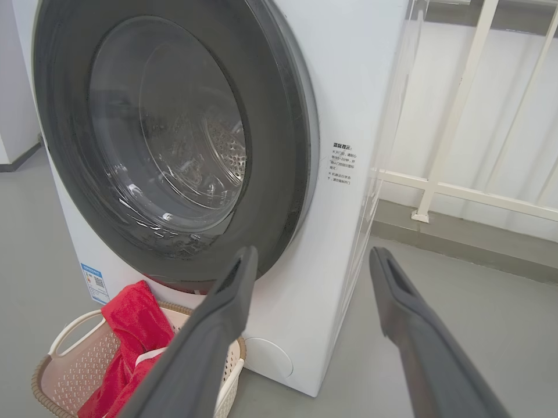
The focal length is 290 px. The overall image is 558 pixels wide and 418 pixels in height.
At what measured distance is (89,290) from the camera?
27.53 inches

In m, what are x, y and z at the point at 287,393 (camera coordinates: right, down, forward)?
(0.015, 0.350, 0.541)

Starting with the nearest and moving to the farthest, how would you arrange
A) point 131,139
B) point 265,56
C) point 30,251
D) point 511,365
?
point 265,56 → point 131,139 → point 511,365 → point 30,251

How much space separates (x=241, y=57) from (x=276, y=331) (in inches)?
15.91

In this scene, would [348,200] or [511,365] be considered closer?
[348,200]

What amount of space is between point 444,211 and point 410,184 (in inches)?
9.95

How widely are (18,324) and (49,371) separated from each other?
12.49 inches

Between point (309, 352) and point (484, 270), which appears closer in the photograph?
point (309, 352)

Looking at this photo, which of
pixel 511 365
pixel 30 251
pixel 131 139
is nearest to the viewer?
pixel 131 139

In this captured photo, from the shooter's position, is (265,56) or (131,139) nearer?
(265,56)

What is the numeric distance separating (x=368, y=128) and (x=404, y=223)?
2.931 feet

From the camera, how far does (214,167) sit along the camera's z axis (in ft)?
1.49

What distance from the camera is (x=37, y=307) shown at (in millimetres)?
707

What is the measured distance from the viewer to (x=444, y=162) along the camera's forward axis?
976 millimetres

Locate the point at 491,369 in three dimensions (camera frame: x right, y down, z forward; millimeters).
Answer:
(485, 370, 609)

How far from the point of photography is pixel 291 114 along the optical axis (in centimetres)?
28.3

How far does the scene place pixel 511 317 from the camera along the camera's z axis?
2.482 ft

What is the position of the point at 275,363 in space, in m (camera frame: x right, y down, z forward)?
(-0.007, 0.274, 0.512)

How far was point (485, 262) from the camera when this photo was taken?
3.279 feet

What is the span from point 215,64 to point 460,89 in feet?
2.88

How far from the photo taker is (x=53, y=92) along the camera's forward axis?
0.44m

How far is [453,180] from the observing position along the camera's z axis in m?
1.07

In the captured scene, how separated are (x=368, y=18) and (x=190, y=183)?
356 mm
